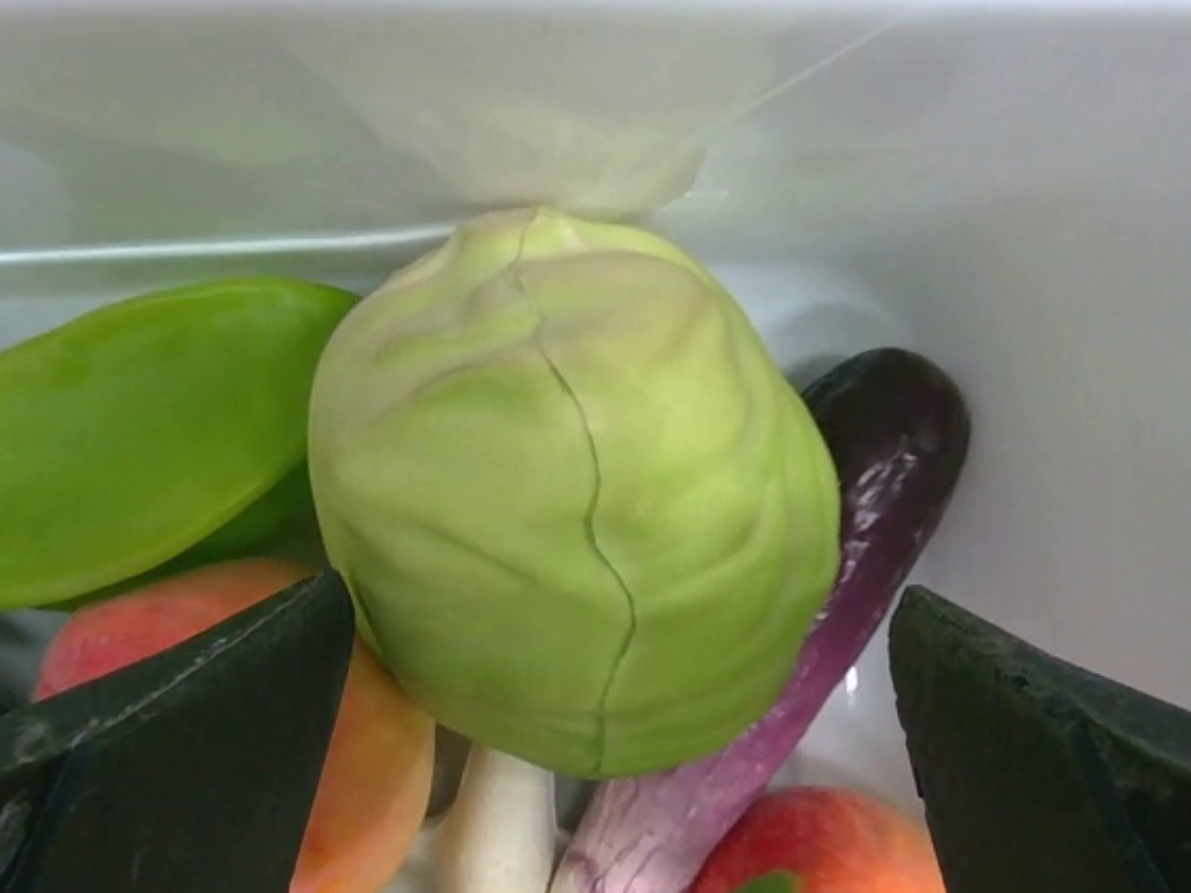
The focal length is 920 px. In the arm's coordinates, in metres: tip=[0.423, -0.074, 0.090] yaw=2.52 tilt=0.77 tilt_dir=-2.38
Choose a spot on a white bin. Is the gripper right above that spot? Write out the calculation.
White bin: pixel (1168, 199)
Where the gripper would land: (615, 609)
Error right in the image ≈ 0.070 m
Error up in the image ≈ 0.061 m
Image right, in the arm's axes = (cos(yaw), sin(yaw)) = (cos(2.52), sin(2.52)) = (-0.813, 0.582)
Image up, in the arm's axes = (-sin(yaw), cos(yaw)) = (-0.582, -0.813)
Move = error right × image right + error up × image up = 0.070 × (-0.813, 0.582) + 0.061 × (-0.582, -0.813) = (-0.092, -0.009) m
Goal = tip + move = (0.423, -0.074) + (-0.092, -0.009) = (0.331, -0.083) m
Distance to move = √((-0.092)² + (-0.009)²) = 0.092 m
Lined up (within 0.02 m)? 0.092 ≥ 0.02, so no
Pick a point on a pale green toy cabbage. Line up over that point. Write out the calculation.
Pale green toy cabbage: pixel (573, 469)
Where the gripper would land: (615, 609)
Error right in the image ≈ -0.009 m
Error up in the image ≈ 0.025 m
Image right, in the arm's axes = (cos(yaw), sin(yaw)) = (cos(2.52), sin(2.52)) = (-0.813, 0.582)
Image up, in the arm's axes = (-sin(yaw), cos(yaw)) = (-0.582, -0.813)
Move = error right × image right + error up × image up = -0.009 × (-0.813, 0.582) + 0.025 × (-0.582, -0.813) = (-0.007, -0.026) m
Goal = tip + move = (0.423, -0.074) + (-0.007, -0.026) = (0.416, -0.100) m
Distance to move = √((-0.007)² + (-0.026)²) = 0.027 m
Lined up before the move (within 0.02 m)? 0.027 ≥ 0.02, so no
